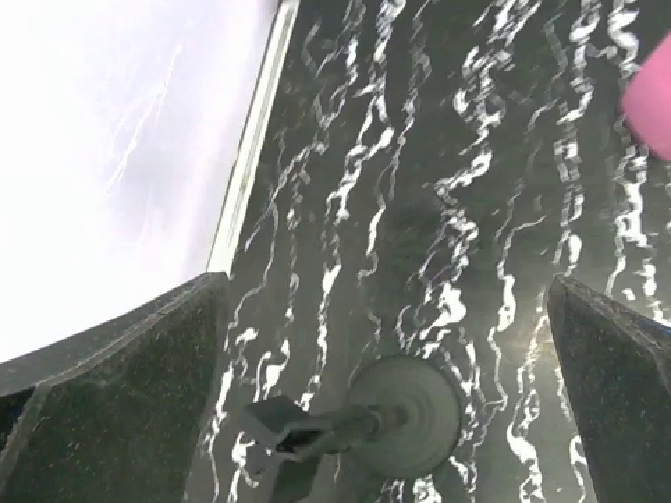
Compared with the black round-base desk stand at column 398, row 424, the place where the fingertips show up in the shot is higher.
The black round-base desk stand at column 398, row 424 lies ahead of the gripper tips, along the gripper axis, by 91 millimeters.
